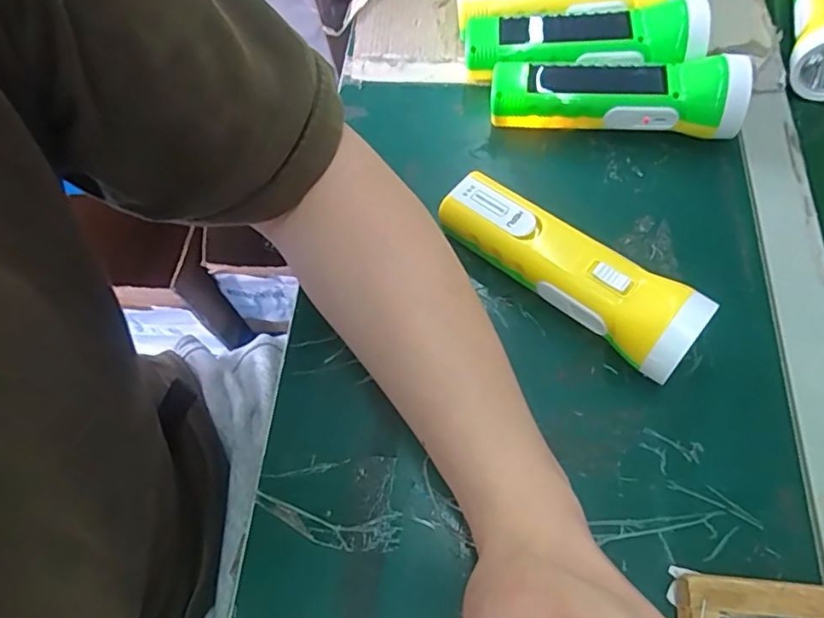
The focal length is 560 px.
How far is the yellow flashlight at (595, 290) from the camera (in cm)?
33.2
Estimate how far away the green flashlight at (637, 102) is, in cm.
39.2
